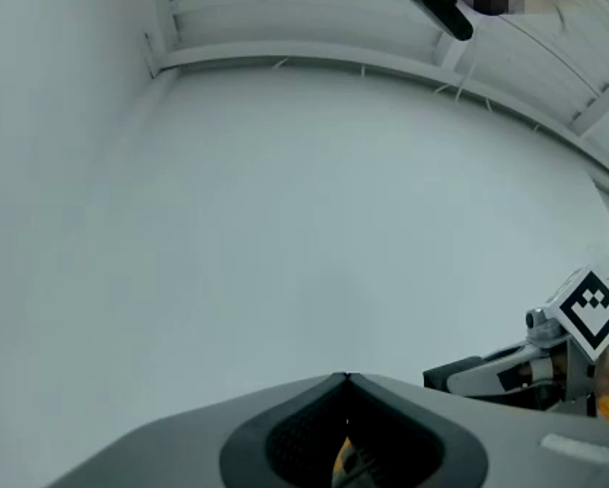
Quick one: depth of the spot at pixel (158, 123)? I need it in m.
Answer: 1.032 m
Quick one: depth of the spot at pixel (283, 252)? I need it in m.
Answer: 0.749 m
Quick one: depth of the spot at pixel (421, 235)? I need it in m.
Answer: 0.798 m
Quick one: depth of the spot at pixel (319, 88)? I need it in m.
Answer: 1.187 m
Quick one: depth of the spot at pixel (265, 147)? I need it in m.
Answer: 0.957 m
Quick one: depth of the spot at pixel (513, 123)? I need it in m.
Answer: 1.250 m
